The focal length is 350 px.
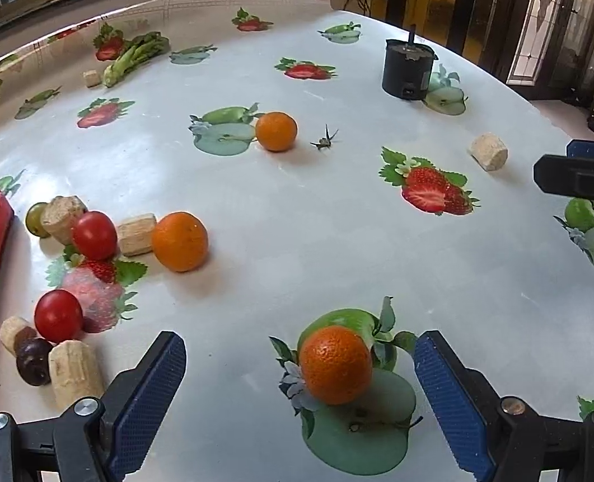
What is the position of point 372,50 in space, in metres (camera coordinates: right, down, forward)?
(0.117, -0.301, 0.475)

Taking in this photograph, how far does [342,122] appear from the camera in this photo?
1.067ft

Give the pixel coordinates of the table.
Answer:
[294, 234]

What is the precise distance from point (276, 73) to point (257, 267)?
306mm

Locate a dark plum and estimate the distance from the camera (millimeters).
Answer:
[34, 360], 138 millimeters

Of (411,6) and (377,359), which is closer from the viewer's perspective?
(377,359)

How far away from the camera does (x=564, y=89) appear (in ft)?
7.718

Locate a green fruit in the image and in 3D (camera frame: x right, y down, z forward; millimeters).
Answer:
(35,218), at (-198, -17, 206)

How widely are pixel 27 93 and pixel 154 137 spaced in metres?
0.383

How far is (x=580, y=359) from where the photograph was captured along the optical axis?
16.2 centimetres

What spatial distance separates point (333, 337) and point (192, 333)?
81 millimetres

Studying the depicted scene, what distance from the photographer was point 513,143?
1.023 ft

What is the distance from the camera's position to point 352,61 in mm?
450

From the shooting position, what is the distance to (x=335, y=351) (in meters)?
0.141

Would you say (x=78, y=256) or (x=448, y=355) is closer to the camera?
(x=448, y=355)

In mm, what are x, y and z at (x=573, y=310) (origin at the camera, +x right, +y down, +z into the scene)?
(199, 50, 187)

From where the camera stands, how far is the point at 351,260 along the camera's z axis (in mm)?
215

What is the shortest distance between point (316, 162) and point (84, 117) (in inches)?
11.60

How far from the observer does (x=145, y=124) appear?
0.322m

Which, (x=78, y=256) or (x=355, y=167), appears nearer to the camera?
(x=78, y=256)
